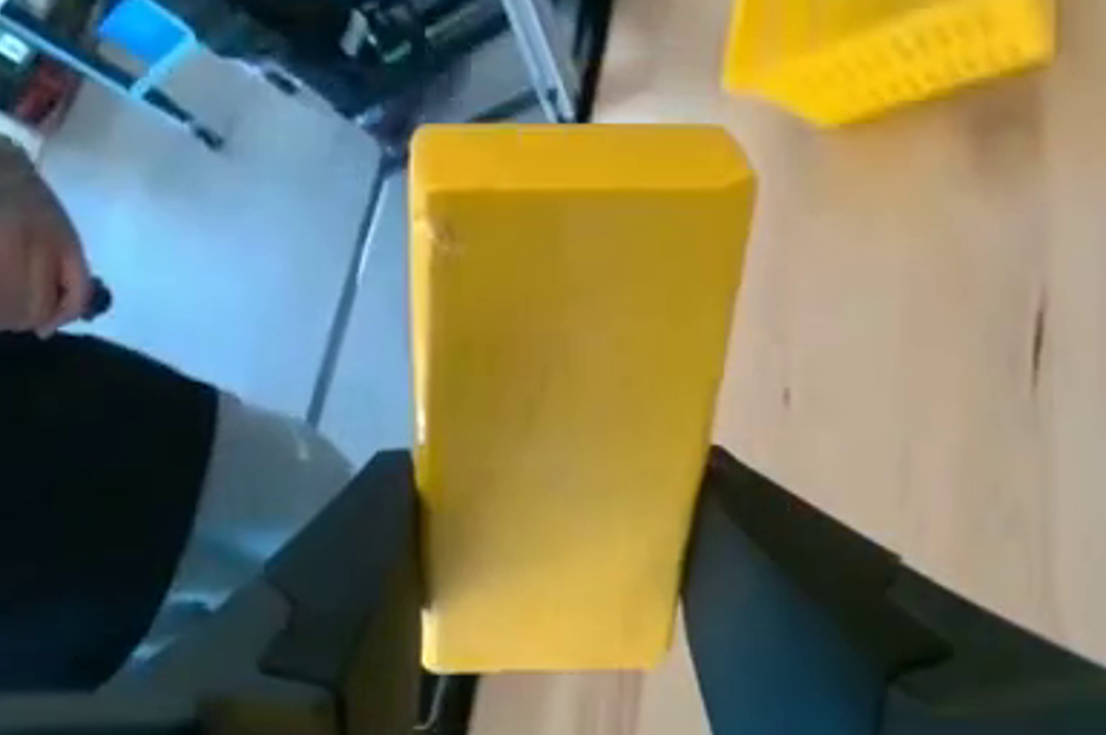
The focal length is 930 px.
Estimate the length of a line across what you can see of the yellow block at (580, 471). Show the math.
True size ≈ 6.0 cm
Endpoints: (580, 127), (580, 670)
Size in the image = 670 - 127 = 543 px
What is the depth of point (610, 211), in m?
0.08
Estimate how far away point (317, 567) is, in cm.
7.4
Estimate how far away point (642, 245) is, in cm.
8.2
